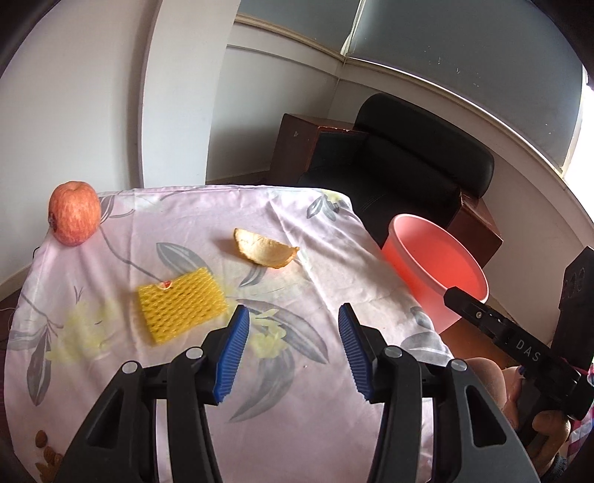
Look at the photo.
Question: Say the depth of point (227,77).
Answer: 0.803 m.

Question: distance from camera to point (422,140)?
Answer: 0.930 m.

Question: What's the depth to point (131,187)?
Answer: 0.728 m.

